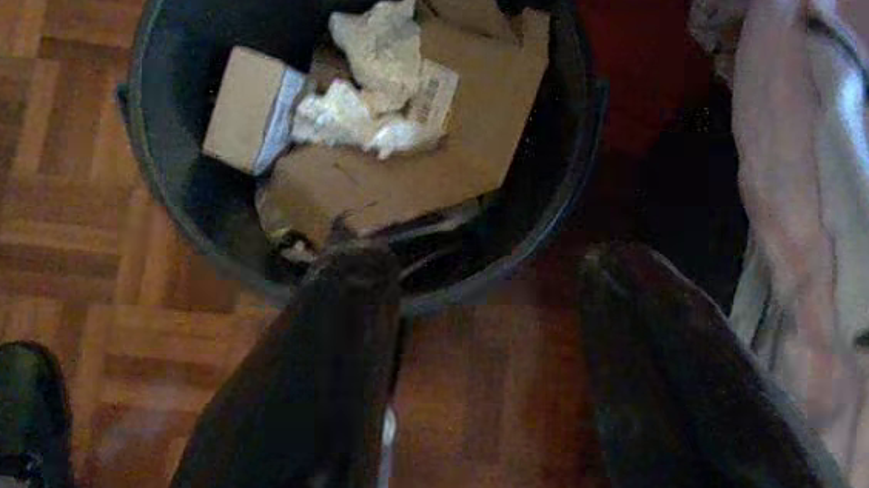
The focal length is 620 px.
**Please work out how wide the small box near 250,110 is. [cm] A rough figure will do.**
6

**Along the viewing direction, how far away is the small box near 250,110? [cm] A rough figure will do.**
44

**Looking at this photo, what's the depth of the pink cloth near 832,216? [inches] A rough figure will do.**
12

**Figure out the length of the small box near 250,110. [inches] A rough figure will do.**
3

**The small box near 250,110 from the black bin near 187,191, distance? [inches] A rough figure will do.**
3

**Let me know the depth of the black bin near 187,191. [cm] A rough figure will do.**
39

